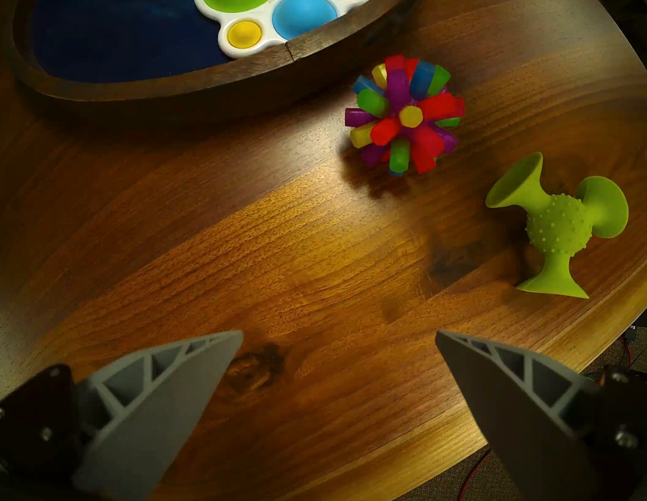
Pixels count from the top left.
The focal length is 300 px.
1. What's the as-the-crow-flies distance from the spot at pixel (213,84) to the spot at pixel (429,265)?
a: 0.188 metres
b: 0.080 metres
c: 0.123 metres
a
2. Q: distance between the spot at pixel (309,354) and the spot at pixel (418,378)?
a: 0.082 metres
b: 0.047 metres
a
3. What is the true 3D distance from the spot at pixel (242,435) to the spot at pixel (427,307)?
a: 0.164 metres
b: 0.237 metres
a
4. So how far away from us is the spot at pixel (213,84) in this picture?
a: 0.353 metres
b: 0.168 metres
b
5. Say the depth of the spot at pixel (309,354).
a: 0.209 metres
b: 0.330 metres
a
